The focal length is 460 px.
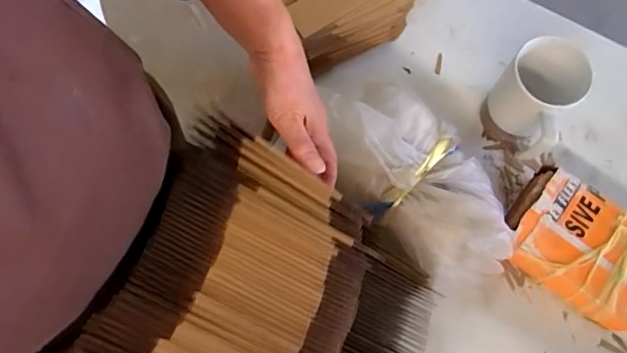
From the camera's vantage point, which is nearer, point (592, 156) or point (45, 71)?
point (45, 71)

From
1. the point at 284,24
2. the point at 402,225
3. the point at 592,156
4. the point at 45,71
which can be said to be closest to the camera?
the point at 45,71

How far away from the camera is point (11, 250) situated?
8.09 inches

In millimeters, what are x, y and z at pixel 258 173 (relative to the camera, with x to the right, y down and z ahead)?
(-45, -2, 383)

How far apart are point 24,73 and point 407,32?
21.55 inches

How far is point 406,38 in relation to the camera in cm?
64.9

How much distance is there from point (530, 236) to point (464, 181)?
104 millimetres

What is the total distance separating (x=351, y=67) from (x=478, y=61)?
18.6cm

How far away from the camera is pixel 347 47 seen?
23.83 inches

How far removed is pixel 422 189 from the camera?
500mm

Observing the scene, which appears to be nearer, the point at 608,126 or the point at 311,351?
the point at 311,351

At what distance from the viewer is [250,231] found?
1.220 feet

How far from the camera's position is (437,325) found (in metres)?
0.547

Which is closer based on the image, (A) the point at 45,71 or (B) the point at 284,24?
(A) the point at 45,71

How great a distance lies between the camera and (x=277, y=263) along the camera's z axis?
14.42 inches

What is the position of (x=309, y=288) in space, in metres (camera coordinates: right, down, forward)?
(-0.003, 0.088, 0.361)

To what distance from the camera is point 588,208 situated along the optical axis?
52.6 centimetres

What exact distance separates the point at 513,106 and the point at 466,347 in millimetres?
292

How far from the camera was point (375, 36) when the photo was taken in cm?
60.8

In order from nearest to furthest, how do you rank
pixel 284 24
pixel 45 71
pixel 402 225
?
1. pixel 45 71
2. pixel 284 24
3. pixel 402 225

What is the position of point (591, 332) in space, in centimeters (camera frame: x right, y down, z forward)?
(33.5, 18.8, 53.6)

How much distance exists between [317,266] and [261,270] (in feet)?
0.145

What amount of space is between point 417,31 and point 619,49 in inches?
11.44
